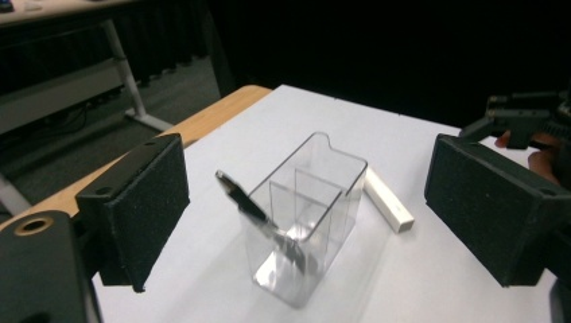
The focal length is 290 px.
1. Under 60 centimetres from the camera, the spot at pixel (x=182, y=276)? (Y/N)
Y
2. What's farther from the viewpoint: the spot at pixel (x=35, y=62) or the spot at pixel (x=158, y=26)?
The spot at pixel (x=158, y=26)
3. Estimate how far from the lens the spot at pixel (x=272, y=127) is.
50.5 centimetres
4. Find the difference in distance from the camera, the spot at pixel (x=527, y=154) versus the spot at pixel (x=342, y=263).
11.2 centimetres
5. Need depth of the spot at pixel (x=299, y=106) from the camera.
56.0 centimetres
